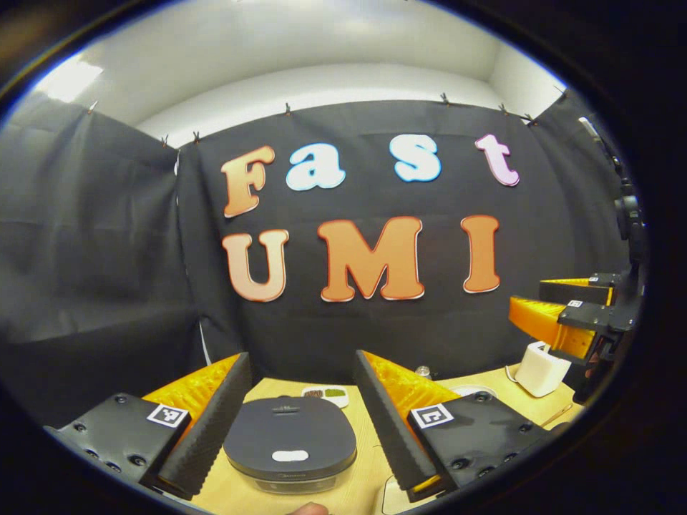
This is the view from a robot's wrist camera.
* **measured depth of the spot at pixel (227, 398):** 8 centimeters
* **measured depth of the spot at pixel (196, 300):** 92 centimeters
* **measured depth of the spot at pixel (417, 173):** 74 centimeters
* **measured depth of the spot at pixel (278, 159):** 85 centimeters
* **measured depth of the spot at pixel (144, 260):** 68 centimeters
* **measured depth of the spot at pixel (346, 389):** 67 centimeters
